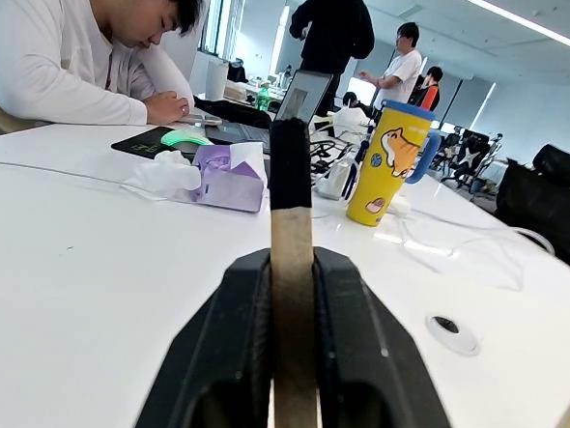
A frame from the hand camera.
Operator: Which sits further from the lens, the black-tipped wooden crossbar located at x=291, y=211 or point x=509, y=317?
Robot: Point x=509, y=317.
Operator: What is the distance between the camera and point x=381, y=249 in centimeters?
Robot: Around 46.8 centimeters.
Operator: I need to know: is point x=203, y=123 over 38 centimeters from the camera? Return a boolean.
Robot: True
Operator: At what distance from the camera does point x=205, y=189 appear in centimeters?
Robot: Around 43.8 centimeters.
Operator: Estimate the camera's range to point x=60, y=301. Answer in centimeters.
Robot: Around 21.6 centimeters.
Operator: Depth to point x=402, y=242, please. Answer in centimeters.
Robot: Around 52.1 centimeters.
Operator: How much is the distance from the black-tipped wooden crossbar located at x=291, y=211 to point x=381, y=249 in centimeters?
Robot: Around 42.1 centimeters.
